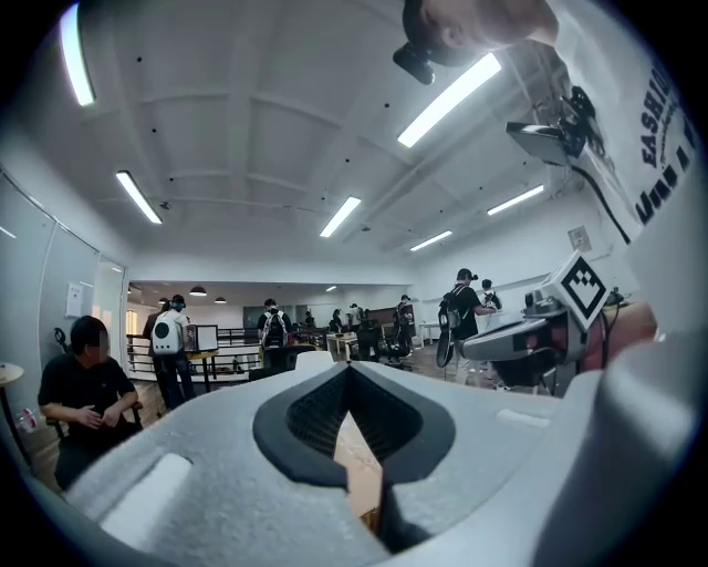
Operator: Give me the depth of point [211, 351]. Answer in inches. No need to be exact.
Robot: 88
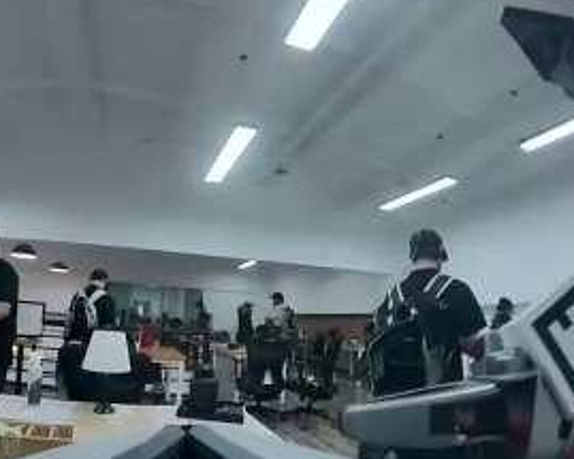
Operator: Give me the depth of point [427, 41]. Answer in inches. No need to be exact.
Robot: 109
